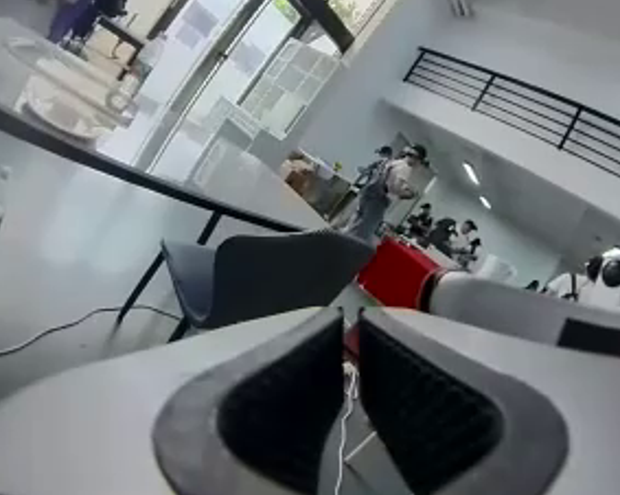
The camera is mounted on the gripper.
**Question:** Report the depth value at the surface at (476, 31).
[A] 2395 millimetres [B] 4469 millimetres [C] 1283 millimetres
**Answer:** B

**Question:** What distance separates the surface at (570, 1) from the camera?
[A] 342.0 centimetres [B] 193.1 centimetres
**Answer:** A

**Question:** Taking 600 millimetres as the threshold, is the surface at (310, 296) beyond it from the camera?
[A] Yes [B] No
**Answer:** A

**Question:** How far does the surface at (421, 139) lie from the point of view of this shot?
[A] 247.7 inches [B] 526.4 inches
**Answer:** A

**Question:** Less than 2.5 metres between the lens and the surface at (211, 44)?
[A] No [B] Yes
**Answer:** A

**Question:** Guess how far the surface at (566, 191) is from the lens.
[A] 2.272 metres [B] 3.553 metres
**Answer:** B

